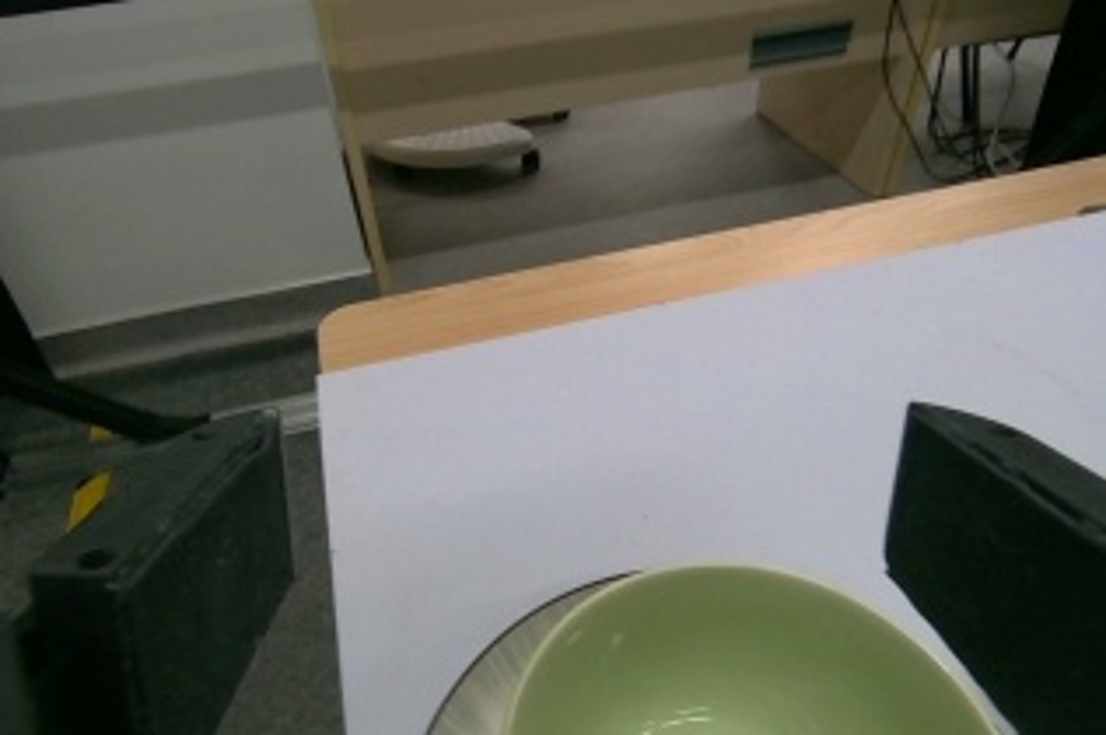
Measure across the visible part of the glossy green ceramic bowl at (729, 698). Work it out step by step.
True size ≈ 11.7 cm
Edge pixels: (516, 694), (967, 694)
Apparent size = 967 − 516 = 451 px
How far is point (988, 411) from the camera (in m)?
0.362
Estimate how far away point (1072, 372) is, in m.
0.378
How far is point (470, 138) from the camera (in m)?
1.747
